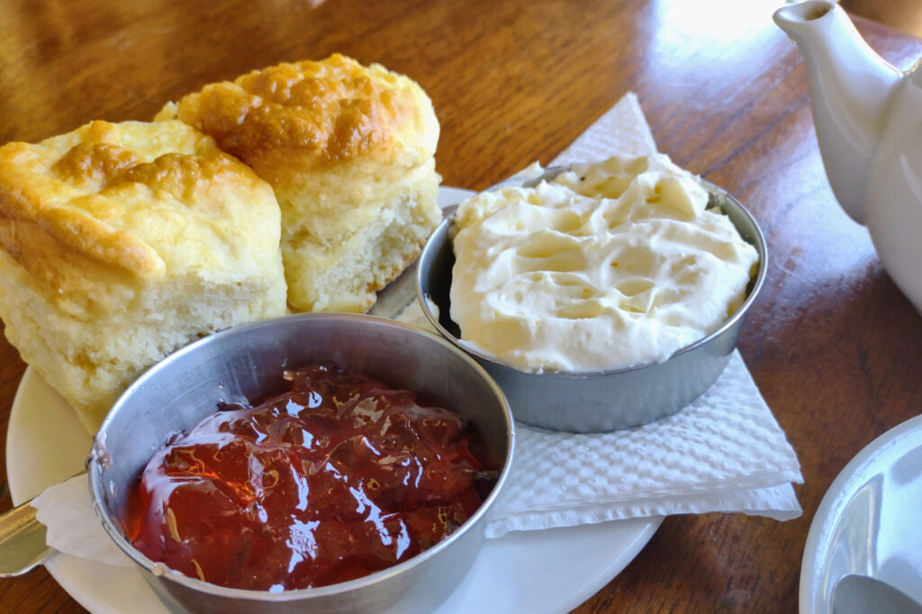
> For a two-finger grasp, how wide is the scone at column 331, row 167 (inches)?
2.2 in
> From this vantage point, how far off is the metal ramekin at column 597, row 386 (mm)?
245 mm
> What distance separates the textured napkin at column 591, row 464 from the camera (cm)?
24.8 cm
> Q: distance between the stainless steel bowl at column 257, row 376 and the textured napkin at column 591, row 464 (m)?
0.075 m
